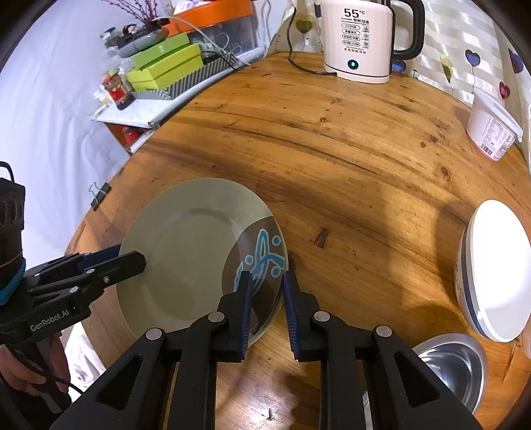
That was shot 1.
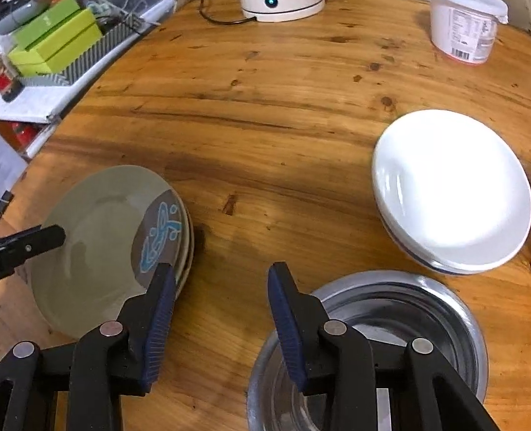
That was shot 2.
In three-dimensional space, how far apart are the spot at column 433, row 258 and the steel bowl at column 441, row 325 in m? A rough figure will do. Around 0.04 m.
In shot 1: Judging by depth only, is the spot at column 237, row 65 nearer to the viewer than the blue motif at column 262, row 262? No.
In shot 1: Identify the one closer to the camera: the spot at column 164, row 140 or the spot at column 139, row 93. The spot at column 164, row 140.
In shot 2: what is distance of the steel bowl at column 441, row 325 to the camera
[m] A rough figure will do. Around 0.14 m.
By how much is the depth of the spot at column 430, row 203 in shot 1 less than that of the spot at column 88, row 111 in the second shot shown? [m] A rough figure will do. 0.21 m.
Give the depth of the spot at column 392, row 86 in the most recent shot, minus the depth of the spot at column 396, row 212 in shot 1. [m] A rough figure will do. 0.12 m.
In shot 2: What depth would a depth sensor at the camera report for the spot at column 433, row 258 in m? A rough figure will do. Around 0.13 m.
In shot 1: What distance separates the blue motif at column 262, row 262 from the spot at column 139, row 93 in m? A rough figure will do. Around 0.65 m.
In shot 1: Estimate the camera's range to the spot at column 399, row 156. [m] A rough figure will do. Around 0.19 m.
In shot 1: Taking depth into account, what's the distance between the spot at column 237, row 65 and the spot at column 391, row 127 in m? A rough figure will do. Around 0.47 m.
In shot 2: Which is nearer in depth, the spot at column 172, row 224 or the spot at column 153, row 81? The spot at column 172, row 224.
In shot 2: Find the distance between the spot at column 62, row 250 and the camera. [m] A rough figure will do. Around 0.22 m.
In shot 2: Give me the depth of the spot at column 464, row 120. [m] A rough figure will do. Around 0.17 m.
